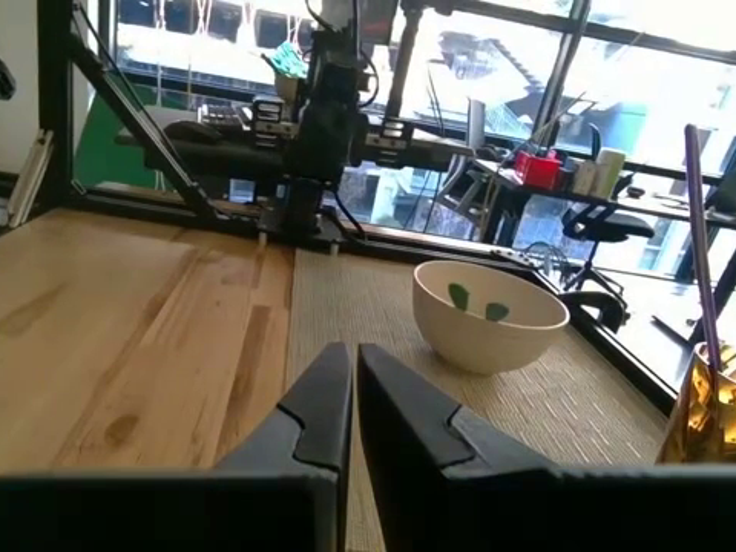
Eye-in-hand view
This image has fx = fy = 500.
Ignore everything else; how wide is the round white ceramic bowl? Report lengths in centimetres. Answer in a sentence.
The real width of the round white ceramic bowl is roughly 12.7 centimeters.
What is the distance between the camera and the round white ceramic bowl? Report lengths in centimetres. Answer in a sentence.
Relative to the camera, the round white ceramic bowl sits at a depth of 43.7 centimeters.
